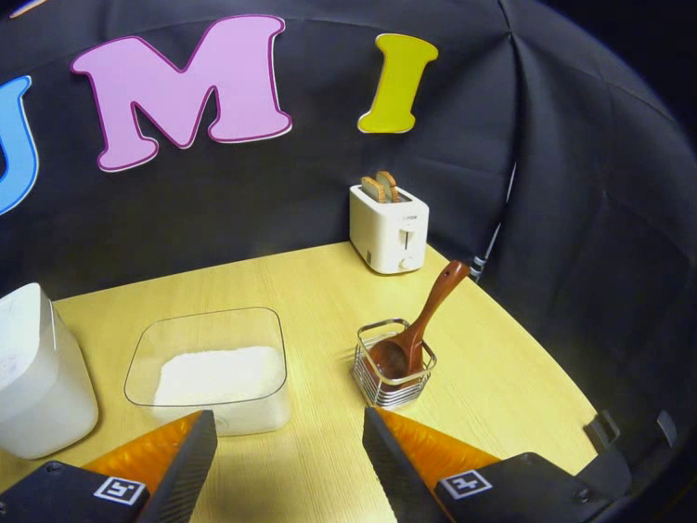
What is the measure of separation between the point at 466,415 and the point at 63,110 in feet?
2.681

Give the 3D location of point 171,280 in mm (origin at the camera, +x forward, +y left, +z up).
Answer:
(629, 426, -45)

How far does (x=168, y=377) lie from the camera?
0.347m

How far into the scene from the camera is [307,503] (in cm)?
23.1

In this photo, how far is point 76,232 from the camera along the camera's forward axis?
0.422 meters

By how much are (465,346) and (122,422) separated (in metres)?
0.574

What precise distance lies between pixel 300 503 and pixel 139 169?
2.078 ft

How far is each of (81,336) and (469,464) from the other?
0.712m

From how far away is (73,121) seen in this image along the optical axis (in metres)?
0.279

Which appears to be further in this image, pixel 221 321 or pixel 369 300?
pixel 369 300

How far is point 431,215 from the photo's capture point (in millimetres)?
831

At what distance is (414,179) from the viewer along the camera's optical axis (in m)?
0.769

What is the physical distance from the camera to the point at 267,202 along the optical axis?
0.631m

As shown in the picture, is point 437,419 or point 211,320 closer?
point 437,419

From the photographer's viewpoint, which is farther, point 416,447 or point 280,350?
point 280,350

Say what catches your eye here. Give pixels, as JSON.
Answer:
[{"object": "wire chopstick holder", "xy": [392, 388]}]

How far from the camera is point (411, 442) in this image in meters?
0.104

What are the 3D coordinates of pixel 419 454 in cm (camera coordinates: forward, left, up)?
(9.3, -3.4, -8.3)
